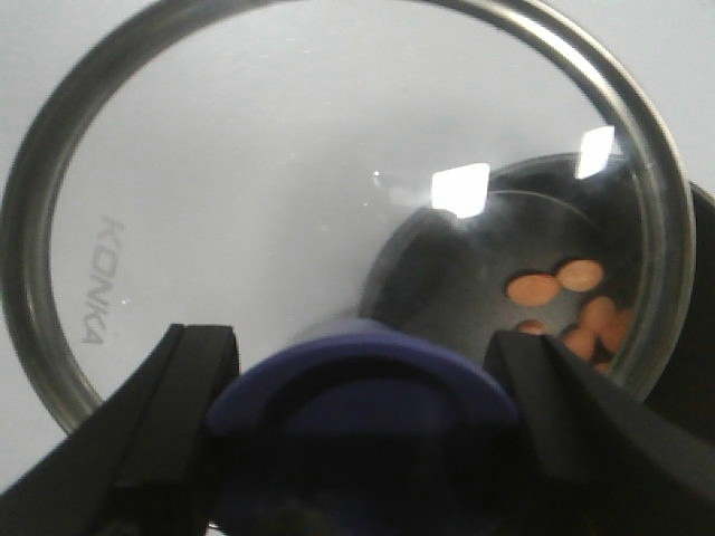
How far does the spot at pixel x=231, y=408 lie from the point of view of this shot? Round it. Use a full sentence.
The spot at pixel x=231, y=408 appears at a camera distance of 9 cm.
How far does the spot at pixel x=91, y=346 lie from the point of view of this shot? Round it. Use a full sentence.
The spot at pixel x=91, y=346 appears at a camera distance of 30 cm.
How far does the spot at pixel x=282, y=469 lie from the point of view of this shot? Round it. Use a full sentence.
The spot at pixel x=282, y=469 appears at a camera distance of 9 cm.
